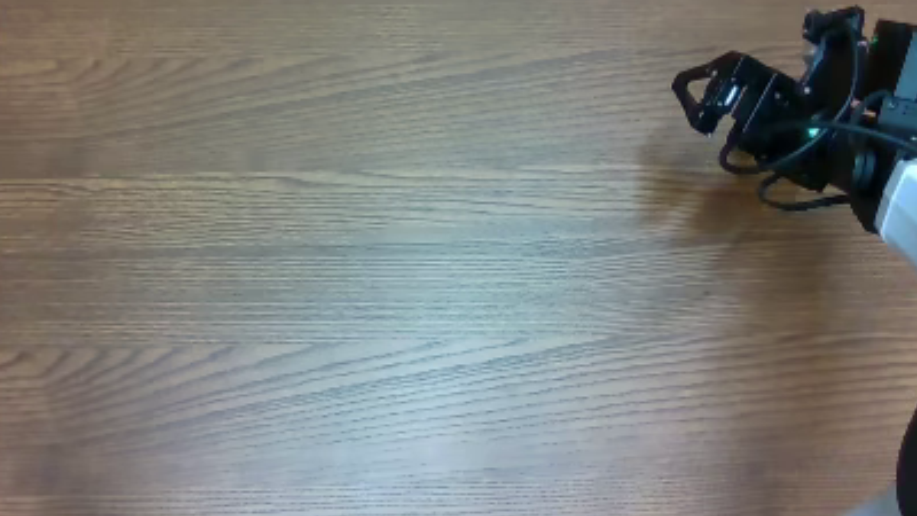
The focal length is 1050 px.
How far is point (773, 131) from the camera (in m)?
0.810
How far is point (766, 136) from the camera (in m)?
0.815
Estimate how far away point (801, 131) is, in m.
0.786
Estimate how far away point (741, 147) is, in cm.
80.9
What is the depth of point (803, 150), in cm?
78.4
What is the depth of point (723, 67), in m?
0.816
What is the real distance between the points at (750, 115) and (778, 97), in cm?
2.7
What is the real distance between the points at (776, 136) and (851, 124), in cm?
6.3
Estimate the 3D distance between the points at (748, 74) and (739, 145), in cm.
5.7
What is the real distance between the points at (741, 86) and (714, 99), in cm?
2.5
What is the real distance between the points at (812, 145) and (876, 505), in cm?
29.0
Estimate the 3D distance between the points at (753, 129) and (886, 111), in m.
0.115
